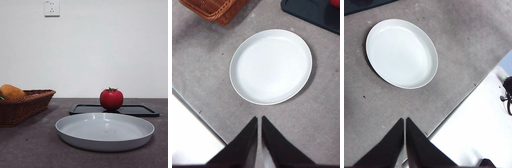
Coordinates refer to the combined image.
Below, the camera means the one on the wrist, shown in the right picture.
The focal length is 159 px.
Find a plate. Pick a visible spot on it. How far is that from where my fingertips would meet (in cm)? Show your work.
Where the fingertips would meet: at (406, 122), depth ≈ 12.3 cm
Plate: at (401, 52), depth ≈ 40.0 cm
Forward = object depth - fingertip depth = 40.0 - 12.3 = 27.7 cm
Right of the fingertips ≈ -1.0 cm
Down from the fingertips ≈ -11.0 cm
Distance = √(forward² + right² + down²) = √(27.7² + (-1.0)² + (-11.0)²) = 29.8 cm
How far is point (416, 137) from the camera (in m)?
0.090
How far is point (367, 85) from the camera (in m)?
0.340
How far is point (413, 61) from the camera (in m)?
0.405
